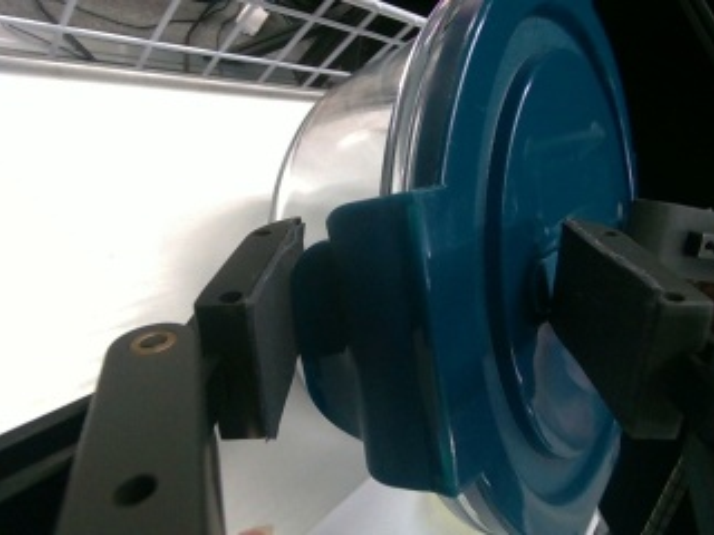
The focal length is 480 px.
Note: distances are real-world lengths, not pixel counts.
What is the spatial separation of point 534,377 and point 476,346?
0.143 feet

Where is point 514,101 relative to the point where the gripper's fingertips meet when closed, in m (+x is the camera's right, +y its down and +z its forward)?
(0.018, -0.046, 0.002)

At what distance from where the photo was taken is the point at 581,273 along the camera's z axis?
10.5cm

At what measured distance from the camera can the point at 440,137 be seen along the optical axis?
0.09 metres

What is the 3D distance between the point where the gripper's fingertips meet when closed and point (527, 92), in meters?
0.06

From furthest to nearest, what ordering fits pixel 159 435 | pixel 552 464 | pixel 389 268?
pixel 552 464 > pixel 389 268 > pixel 159 435

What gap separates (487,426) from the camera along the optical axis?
9.9cm

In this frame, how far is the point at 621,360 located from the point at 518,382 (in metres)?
0.03

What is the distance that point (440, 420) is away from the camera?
0.287 feet

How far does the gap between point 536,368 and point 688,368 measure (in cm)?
5.7

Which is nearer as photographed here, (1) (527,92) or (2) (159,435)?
(2) (159,435)

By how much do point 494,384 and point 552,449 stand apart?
0.167 feet

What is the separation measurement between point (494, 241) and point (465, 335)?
0.073ft

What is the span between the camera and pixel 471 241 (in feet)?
0.31

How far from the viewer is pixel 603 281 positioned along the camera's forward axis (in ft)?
0.31

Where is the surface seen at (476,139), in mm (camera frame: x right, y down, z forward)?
(24, -26, 96)

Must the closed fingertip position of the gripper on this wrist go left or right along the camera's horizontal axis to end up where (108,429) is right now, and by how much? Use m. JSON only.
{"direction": "left", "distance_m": 0.050}

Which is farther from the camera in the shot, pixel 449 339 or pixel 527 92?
pixel 527 92

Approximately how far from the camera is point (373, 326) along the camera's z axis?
0.09 meters

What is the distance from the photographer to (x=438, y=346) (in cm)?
8.6

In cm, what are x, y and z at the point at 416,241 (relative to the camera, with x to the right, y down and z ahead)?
(1.0, -0.4, 8.2)

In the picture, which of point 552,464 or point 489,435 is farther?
point 552,464

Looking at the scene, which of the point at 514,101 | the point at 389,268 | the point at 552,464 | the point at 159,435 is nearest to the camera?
the point at 159,435

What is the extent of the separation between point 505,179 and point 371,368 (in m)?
0.05

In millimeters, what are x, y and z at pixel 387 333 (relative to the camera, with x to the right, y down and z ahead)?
(6, 12, 89)

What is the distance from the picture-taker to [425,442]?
3.51 inches

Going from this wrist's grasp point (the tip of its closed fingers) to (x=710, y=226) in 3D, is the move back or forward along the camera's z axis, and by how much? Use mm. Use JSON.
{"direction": "forward", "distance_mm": 40}
